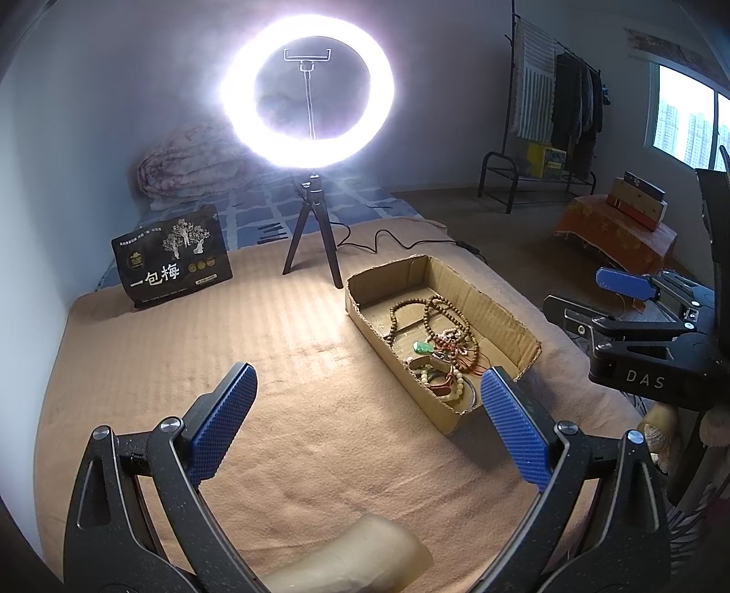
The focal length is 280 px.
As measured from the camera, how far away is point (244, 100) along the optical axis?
0.325 metres

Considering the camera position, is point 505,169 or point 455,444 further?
point 505,169

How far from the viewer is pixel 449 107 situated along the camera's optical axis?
1629 mm

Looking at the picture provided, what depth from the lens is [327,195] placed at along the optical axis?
0.955m

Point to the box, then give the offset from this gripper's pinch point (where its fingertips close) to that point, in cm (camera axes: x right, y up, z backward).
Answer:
(502,310), offset (19.6, 0.2, -23.9)

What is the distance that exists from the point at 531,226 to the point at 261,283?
5.603 feet

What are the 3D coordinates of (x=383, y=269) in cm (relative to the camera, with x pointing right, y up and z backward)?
(2.7, 2.9, -44.8)

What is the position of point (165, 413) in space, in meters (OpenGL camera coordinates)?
(-0.270, -0.169, -0.281)

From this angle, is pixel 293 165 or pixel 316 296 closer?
pixel 293 165

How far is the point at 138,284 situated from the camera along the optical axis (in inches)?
16.18

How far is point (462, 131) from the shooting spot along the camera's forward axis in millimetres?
1775

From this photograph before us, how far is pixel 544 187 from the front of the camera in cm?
222.8

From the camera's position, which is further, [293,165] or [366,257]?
[366,257]

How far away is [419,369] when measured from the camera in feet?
1.177

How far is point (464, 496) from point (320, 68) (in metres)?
0.590

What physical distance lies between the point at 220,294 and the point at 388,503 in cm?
44.9

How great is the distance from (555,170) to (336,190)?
6.243 ft

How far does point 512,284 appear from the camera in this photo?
3.553ft
